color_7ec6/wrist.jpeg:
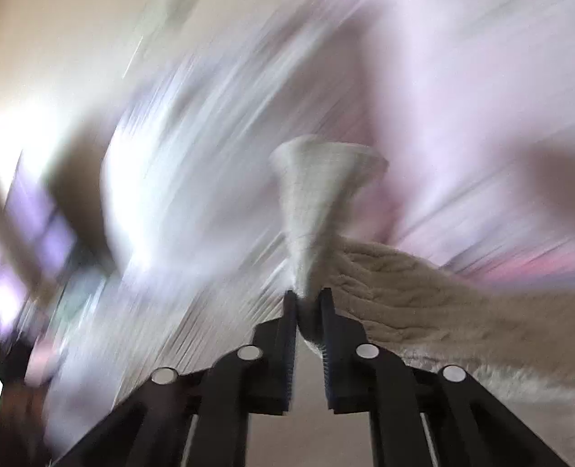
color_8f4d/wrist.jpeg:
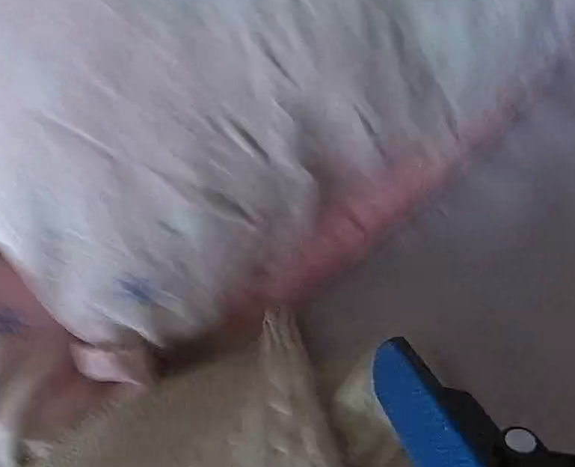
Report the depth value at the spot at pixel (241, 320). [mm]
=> 255
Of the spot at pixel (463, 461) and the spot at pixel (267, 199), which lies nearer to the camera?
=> spot at pixel (463, 461)
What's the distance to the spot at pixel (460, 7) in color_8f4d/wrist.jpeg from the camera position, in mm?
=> 157
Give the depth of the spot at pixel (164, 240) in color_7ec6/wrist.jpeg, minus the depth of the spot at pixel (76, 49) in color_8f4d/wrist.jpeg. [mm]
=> 198
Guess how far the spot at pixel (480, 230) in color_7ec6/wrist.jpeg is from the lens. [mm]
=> 203
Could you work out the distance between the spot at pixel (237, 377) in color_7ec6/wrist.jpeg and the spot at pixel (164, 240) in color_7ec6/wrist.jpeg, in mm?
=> 310
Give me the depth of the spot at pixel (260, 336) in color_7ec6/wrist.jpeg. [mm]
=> 91
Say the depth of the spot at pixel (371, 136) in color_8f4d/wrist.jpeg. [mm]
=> 191
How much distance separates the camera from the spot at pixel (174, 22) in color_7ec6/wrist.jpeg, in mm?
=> 311
